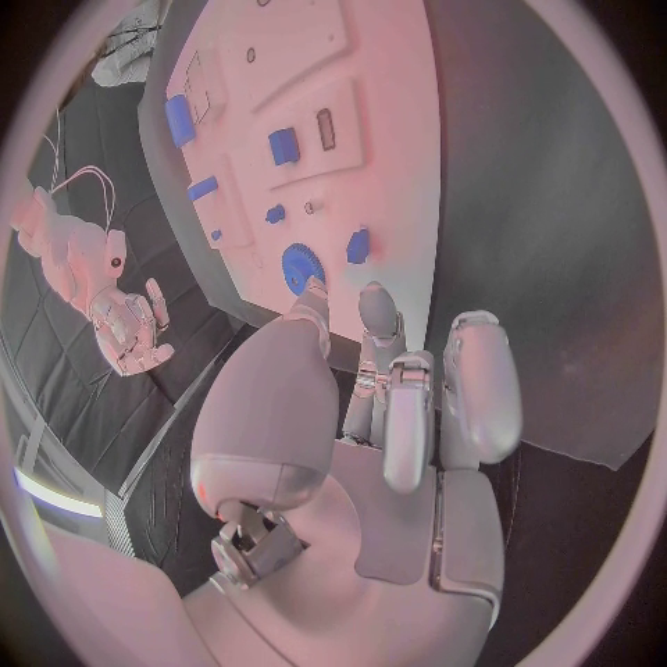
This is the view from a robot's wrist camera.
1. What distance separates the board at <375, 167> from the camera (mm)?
The depth of the board at <375, 167> is 113 millimetres.
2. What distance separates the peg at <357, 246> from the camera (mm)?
The depth of the peg at <357, 246> is 143 millimetres.
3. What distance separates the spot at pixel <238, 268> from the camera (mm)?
The depth of the spot at pixel <238, 268> is 325 millimetres.
